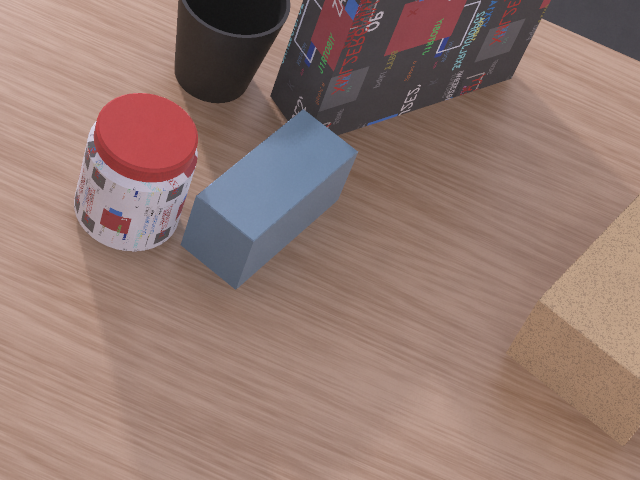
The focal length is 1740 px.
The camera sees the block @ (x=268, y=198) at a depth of 1.24 m.
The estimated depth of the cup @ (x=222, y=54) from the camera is 1.31 m.
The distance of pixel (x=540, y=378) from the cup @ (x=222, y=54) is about 0.34 m.
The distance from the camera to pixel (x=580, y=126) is 1.45 m.
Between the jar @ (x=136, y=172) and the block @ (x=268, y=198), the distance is 0.11 m.
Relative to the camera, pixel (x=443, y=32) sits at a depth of 1.34 m.
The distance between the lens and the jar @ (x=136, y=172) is 1.18 m.
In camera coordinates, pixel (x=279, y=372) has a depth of 1.23 m.
